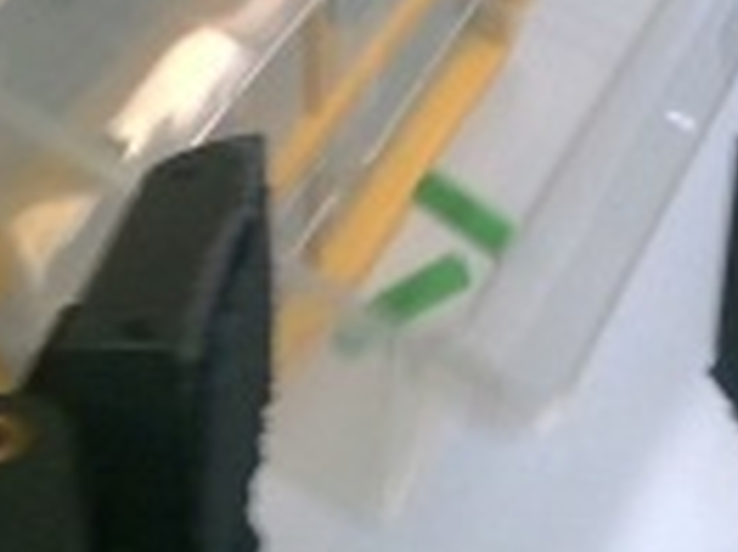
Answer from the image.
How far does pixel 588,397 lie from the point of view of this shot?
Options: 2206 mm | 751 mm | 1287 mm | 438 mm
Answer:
438 mm
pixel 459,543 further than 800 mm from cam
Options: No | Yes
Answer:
No
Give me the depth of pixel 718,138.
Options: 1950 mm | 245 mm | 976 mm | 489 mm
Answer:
489 mm
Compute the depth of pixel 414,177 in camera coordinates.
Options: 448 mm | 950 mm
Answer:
448 mm
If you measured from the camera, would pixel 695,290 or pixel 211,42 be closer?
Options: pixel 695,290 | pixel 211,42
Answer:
pixel 211,42
